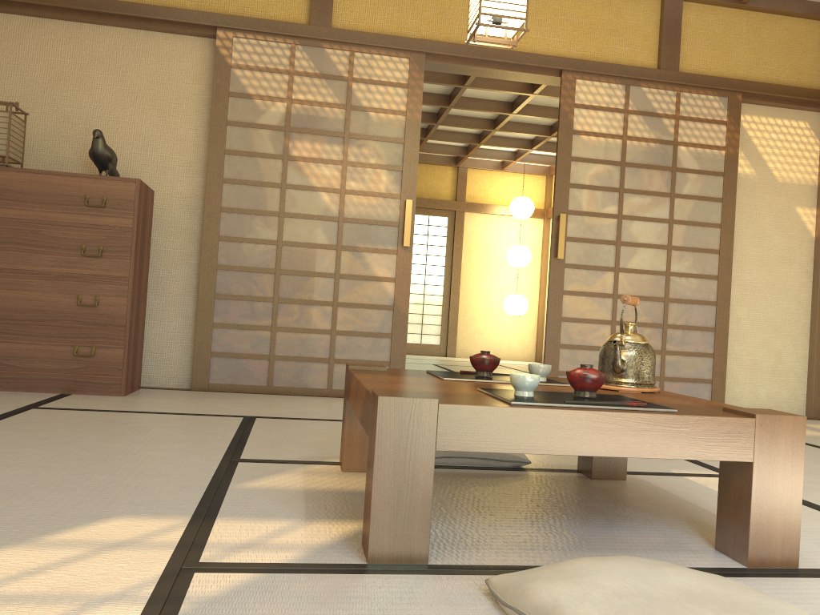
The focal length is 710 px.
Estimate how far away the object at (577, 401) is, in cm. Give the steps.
Edge pixels: (480, 387), (676, 411)
Real span ≈ 49.0 cm
Span in pixels = √((676 − 480)² + (411 − 387)²) = 197 px
Distance = focal length × real span ÷ span in pixels = 710 × 49.0 ÷ 197 = 176.6 cm
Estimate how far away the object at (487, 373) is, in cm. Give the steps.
Edge pixels: (459, 371), (508, 374)
Real span ≈ 16.8 cm
Span in pixels = √((508 − 459)² + (374 − 371)²) = 49 px
Distance = focal length × real span ÷ span in pixels = 710 × 16.8 ÷ 49 = 243.4 cm
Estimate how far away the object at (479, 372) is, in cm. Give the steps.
Edge pixels: (459, 370), (504, 374)
Real span ≈ 15.3 cm
Span in pixels = √((504 − 459)² + (374 − 370)²) = 45 px
Distance = focal length × real span ÷ span in pixels = 710 × 15.3 ÷ 45 = 241.4 cm
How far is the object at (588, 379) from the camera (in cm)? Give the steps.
Edge pixels: (566, 377), (606, 377)
Real span ≈ 9.9 cm
Span in pixels = 606 − 566 = 40 px
Distance = focal length × real span ÷ span in pixels = 710 × 9.9 ÷ 40 = 175.7 cm
